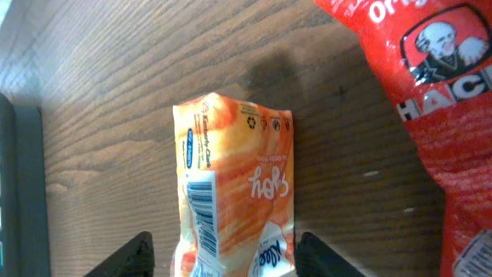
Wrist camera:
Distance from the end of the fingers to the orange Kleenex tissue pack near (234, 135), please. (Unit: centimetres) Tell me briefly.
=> Close to 3.9 cm.
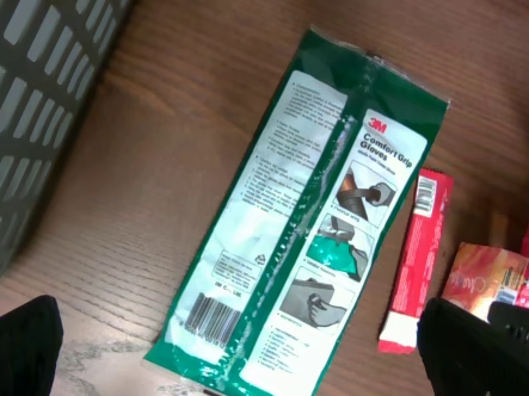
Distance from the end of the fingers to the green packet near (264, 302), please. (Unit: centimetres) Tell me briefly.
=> Close to 22.0 cm.
